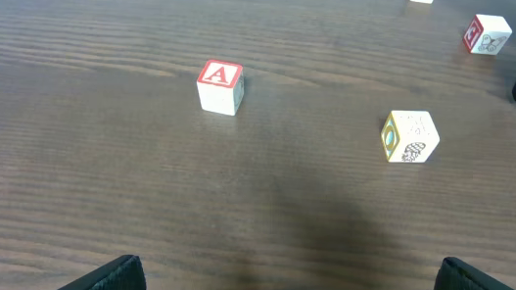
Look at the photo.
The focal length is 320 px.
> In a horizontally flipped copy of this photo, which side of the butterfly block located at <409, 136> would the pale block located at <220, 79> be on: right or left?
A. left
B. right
B
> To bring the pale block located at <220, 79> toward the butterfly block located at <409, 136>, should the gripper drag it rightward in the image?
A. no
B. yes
B
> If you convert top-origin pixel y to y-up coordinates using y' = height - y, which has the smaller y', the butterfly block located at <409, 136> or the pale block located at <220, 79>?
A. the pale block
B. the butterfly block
B
